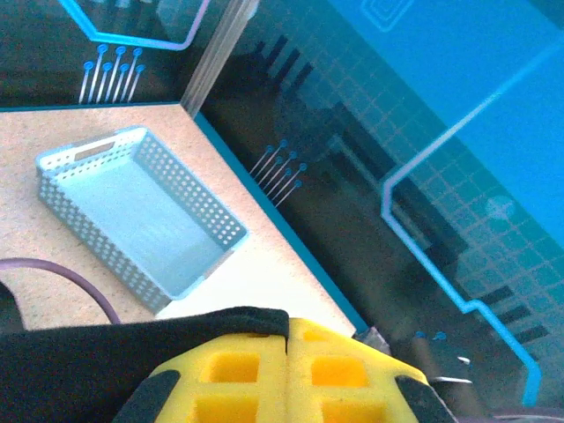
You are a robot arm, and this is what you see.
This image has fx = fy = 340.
- Camera distance of the tray at pixel (133, 203)?
(A) 1006 millimeters
(B) 621 millimeters
- (B) 621 millimeters
- Camera-wise, the surface at (274, 281) or the surface at (273, 141), which is closer?
(A) the surface at (273, 141)
(B) the surface at (274, 281)
- (B) the surface at (274, 281)
- How much further away from here is the surface at (377, 262) than the surface at (482, 275)?
(A) 490 millimeters
(B) 116 millimeters
(C) 187 millimeters
(D) 303 millimeters
- (B) 116 millimeters
- How far is the surface at (61, 306) from where the picture was taken?
(A) 463 millimeters
(B) 298 millimeters
- (A) 463 millimeters
- how far between the tray at pixel (133, 203) and the surface at (157, 132)
(A) 429 millimeters
(B) 221 millimeters
- (B) 221 millimeters
- What distance separates the surface at (36, 61) from the camera?
(A) 576 millimeters
(B) 265 millimeters
(C) 1253 millimeters
- (A) 576 millimeters
